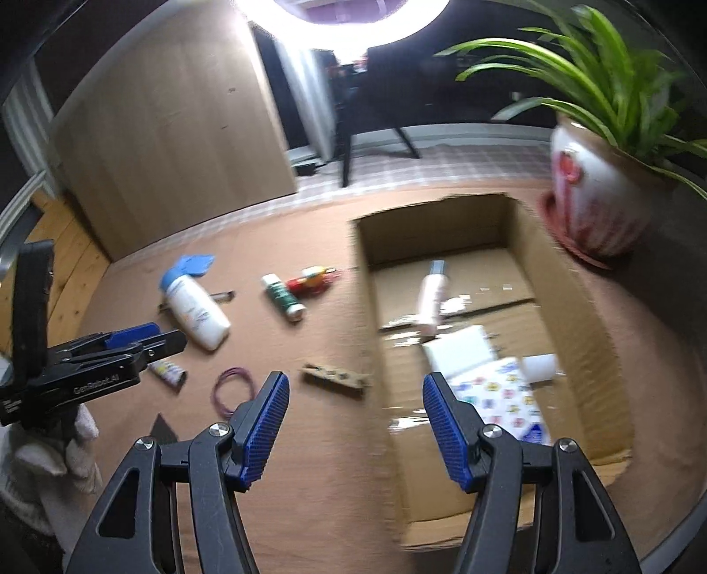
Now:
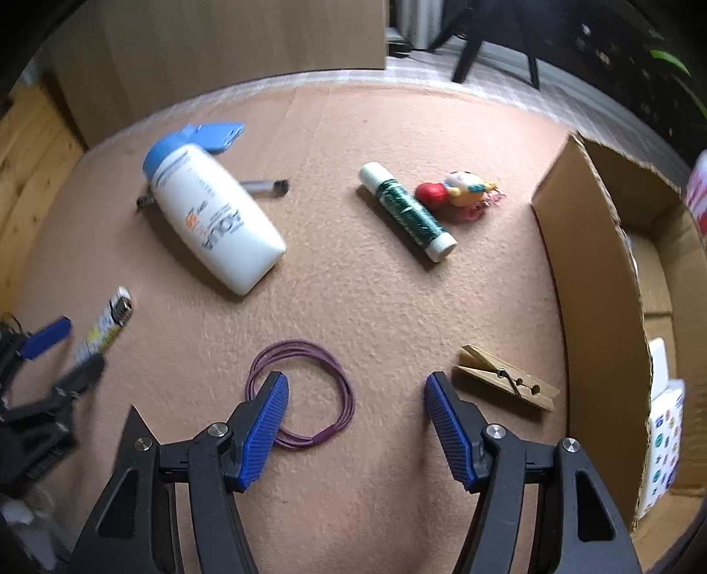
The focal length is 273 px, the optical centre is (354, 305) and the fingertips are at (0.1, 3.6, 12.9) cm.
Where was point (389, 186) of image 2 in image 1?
[272, 286]
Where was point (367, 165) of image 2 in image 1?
[265, 276]
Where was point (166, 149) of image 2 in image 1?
[172, 277]
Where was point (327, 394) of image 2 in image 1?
[244, 391]
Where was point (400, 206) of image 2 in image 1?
[276, 296]
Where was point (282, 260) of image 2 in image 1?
[229, 331]
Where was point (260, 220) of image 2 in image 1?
[219, 313]
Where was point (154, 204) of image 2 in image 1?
[168, 308]
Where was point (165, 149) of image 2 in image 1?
[172, 276]
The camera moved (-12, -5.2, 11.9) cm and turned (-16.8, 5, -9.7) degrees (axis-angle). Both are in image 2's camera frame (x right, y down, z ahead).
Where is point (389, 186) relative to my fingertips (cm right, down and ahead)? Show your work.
Same point in image 1: (272, 286)
Lens distortion: small
Without the rotation = (272, 286) rotated by (16.8, -5, 9.7) degrees = (250, 182)
Disparity in x = 250 - 389 = -139 px
Pixels from centre = 250 - 354 = -104 px
Depth = (focal length × move right - pixels from centre × move ahead) / disparity = (273 × (-12) - (-104) × 11.9) / (-139) = (-3276 - (-1237.6)) / (-139) = -2038.4 / (-139) = 14.7 cm
Right of the camera ≈ 2.0 cm
Down from the camera ≈ -6.9 cm
Offset = (right, down, depth) - fingertips = (2.0, -6.9, 14.7) - (0.1, 3.6, 12.9) = (1.9, -10.5, 1.8) cm
Between the fingers? no
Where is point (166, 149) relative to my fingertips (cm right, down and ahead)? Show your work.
Same point in image 1: (172, 277)
Lens distortion: too large to triangulate
Estimated depth ≈ 13.5 cm
Right of the camera ≈ -13.3 cm
Down from the camera ≈ -11.0 cm
Offset = (right, down, depth) - fingertips = (-13.3, -11.0, 13.5) - (0.1, 3.6, 12.9) = (-13.4, -14.6, 0.6) cm
Between the fingers? no
